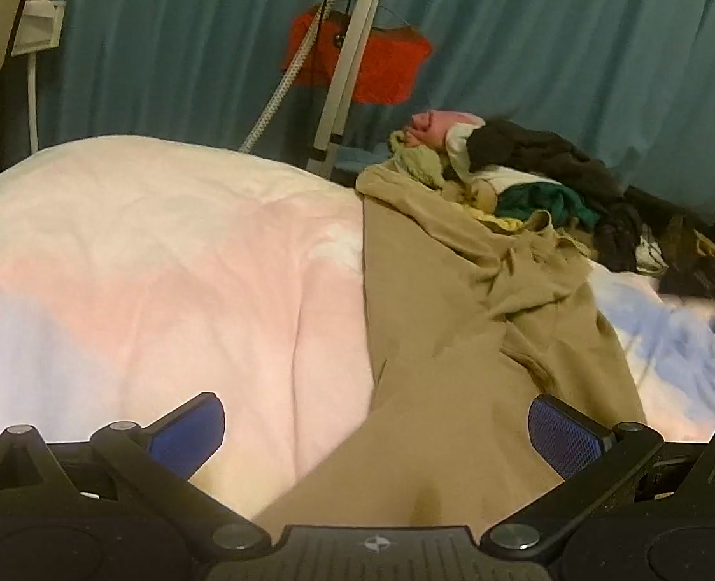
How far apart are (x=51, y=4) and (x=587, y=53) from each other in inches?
70.72

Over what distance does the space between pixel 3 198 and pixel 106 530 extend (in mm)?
393

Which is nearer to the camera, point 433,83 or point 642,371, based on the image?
point 642,371

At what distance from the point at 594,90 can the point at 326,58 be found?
0.976 meters

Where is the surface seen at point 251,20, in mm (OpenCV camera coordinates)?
(-345, -855, 1327)

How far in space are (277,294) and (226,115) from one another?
4.329ft

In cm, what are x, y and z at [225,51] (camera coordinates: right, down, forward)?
(-43.2, -76.9, 137.4)

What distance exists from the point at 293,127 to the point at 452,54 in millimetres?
564

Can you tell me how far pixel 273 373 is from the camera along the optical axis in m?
0.293

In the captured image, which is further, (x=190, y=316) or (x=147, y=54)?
(x=147, y=54)

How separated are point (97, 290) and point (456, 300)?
0.276 m

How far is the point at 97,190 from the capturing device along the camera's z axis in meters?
0.380

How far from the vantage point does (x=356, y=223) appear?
467mm

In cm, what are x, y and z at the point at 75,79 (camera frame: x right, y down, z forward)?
(-101.8, -74.8, 138.2)

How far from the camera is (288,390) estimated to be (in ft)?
0.940

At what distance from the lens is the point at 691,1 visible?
3.772ft

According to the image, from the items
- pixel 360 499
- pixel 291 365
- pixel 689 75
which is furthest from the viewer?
pixel 689 75

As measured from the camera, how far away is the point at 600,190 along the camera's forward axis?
1.167 metres

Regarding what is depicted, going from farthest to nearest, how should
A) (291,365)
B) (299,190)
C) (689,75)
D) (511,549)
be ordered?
(689,75), (299,190), (291,365), (511,549)

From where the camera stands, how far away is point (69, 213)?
1.122 feet

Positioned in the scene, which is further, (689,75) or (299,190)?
(689,75)

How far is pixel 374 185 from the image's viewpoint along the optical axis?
508 mm

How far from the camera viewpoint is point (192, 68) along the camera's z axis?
1.397 metres
